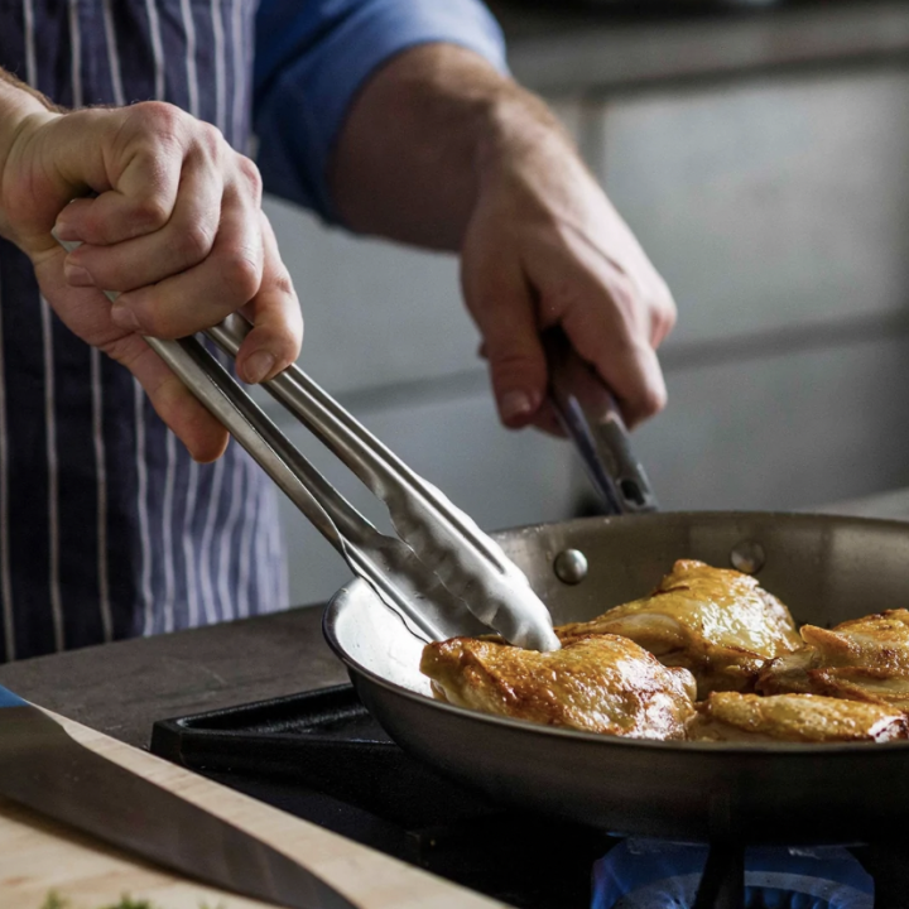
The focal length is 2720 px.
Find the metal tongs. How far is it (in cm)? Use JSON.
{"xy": [422, 516], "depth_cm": 94.7}
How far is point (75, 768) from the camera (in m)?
0.854
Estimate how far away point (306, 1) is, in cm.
143.8
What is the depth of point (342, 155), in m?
1.443
